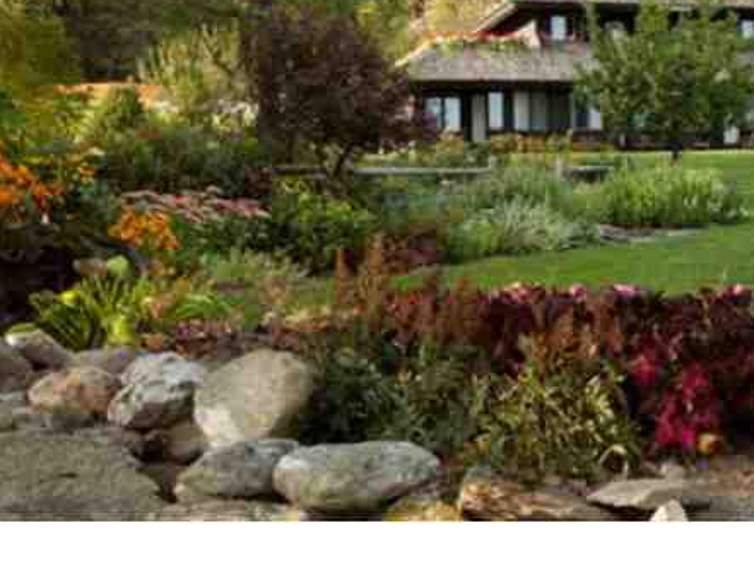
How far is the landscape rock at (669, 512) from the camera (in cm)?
327.1
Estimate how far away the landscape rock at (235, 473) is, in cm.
357.8
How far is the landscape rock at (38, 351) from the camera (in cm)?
508.2
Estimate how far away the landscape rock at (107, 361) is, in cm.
478.9
